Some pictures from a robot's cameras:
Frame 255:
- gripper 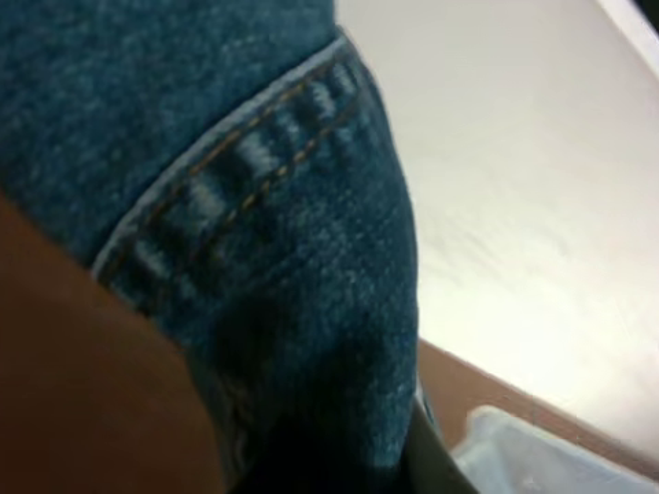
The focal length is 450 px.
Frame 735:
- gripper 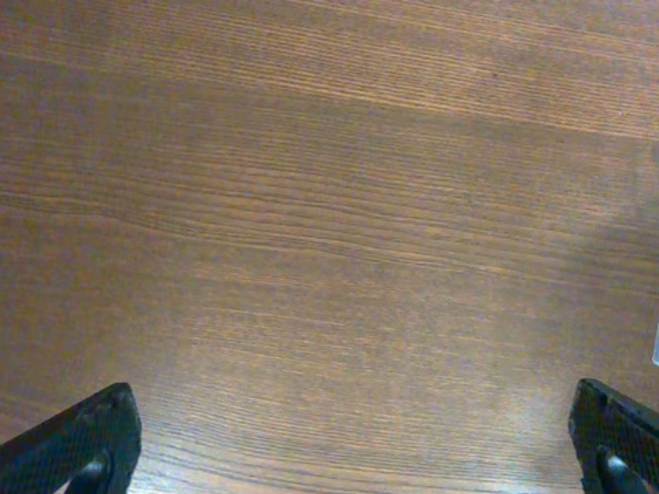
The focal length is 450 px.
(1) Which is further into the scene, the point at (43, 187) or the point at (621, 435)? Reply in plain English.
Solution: The point at (43, 187) is farther.
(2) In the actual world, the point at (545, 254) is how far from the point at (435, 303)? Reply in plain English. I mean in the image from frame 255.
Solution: Approximately 14 centimeters.
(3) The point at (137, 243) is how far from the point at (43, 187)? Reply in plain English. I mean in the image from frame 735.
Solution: Best guess: 8 centimeters.
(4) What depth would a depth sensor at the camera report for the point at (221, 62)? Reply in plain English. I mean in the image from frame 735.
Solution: Somewhere near 30 centimeters.
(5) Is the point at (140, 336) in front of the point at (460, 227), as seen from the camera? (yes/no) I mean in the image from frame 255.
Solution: Yes.
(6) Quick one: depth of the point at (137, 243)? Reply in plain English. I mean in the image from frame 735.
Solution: The camera is 31 centimeters from the point at (137, 243).
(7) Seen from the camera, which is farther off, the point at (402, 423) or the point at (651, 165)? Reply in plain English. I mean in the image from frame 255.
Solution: It would be the point at (651, 165).
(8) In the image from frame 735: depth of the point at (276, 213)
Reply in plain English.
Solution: 30 centimeters from the camera.
